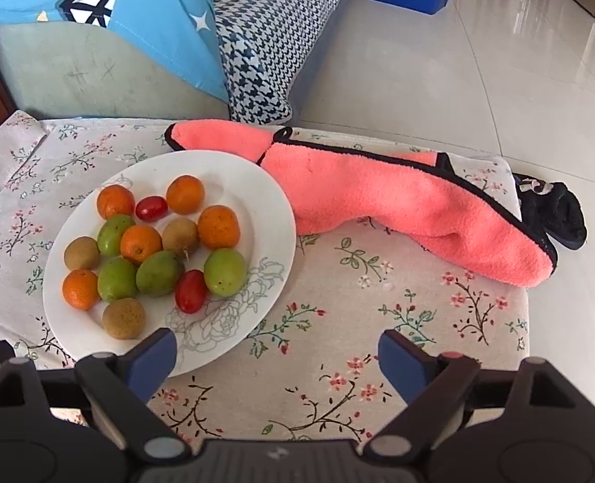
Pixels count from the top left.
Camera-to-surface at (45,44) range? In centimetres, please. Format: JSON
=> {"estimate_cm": 33.9}
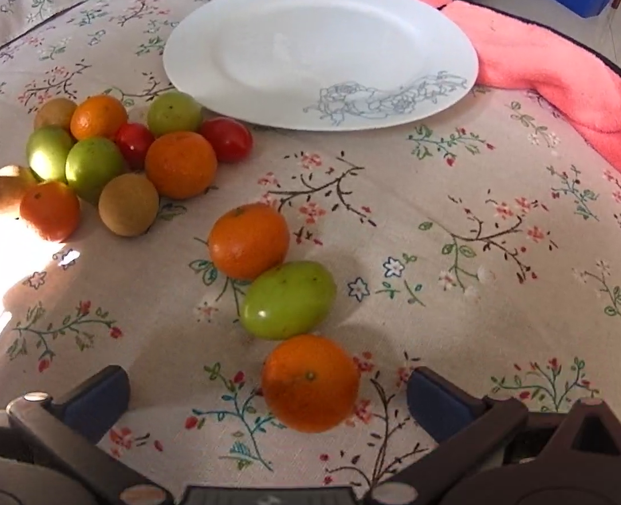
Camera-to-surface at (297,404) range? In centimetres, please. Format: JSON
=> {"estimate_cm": 12.9}
